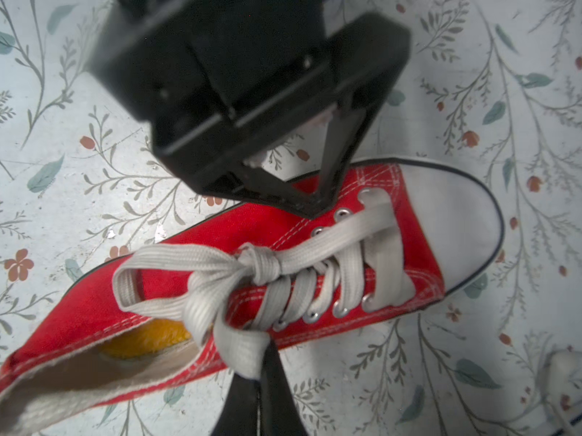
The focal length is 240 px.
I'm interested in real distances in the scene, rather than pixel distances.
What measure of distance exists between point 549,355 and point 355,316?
0.156 m

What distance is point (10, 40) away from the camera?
0.146 metres

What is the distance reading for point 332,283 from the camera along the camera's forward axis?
0.402 feet

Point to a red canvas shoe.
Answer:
(263, 233)

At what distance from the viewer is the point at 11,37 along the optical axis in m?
0.147

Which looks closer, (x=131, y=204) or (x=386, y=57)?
(x=386, y=57)

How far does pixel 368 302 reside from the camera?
0.125 m

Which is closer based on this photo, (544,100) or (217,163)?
(217,163)

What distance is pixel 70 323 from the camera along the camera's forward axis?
0.101 metres

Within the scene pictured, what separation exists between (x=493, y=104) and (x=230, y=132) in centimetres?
21.9

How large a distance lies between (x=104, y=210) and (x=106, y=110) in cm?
6.5

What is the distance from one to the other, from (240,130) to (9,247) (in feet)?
0.625

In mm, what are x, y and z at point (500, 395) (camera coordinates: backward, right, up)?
(-179, 135, -108)

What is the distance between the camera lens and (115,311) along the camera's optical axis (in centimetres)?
10.7

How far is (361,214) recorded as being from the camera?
115mm

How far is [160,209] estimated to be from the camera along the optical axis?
15.4 centimetres

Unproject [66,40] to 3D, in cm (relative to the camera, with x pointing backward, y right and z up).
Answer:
(-15.2, -15.9, 11.8)

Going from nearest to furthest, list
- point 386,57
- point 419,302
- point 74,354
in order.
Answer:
point 386,57 → point 74,354 → point 419,302
